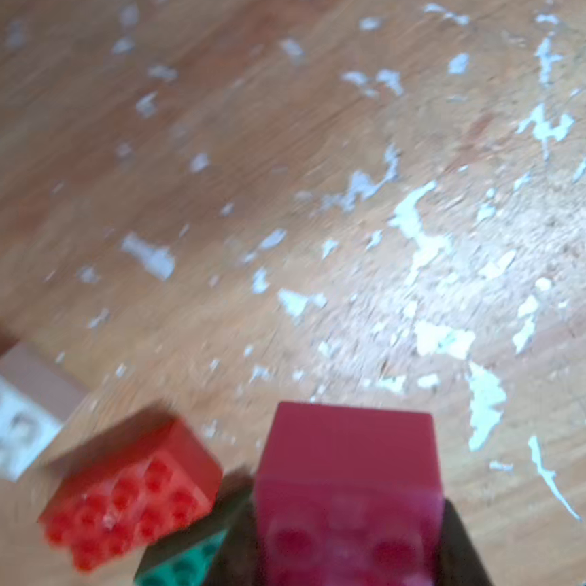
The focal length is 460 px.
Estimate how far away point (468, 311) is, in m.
0.171
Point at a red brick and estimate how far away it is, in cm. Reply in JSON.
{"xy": [132, 497], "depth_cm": 17.3}
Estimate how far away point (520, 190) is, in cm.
15.6
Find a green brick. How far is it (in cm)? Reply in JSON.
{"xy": [180, 574], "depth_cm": 18.8}
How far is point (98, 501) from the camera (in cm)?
17.6
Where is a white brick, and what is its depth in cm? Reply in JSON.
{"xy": [3, 420], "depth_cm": 16.2}
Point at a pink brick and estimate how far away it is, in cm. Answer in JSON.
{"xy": [347, 507], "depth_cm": 8.1}
